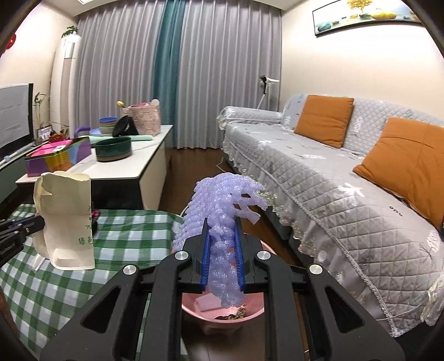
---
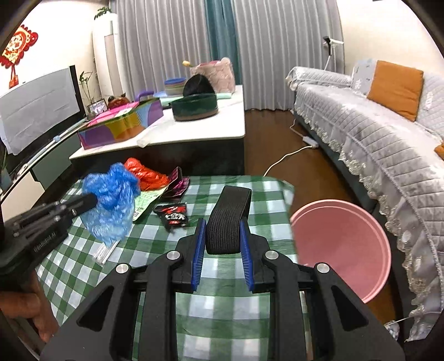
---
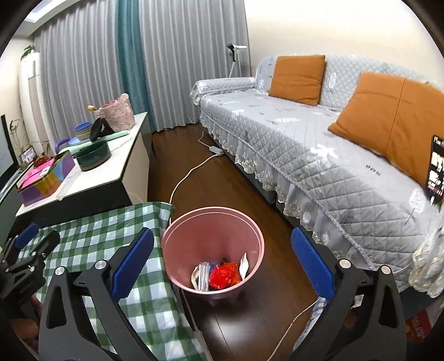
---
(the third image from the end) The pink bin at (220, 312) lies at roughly 16.8 inches from the camera.
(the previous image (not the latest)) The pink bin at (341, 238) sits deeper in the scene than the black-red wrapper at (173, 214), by 2.6 inches.
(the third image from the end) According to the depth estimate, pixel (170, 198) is 42.3 inches from the camera.
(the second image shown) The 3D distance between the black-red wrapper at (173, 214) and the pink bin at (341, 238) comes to 16.1 inches.
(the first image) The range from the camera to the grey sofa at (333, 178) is 17.4 inches.
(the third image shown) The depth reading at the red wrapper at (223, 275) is 17.2 inches.
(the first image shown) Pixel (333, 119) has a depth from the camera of 38.0 inches.
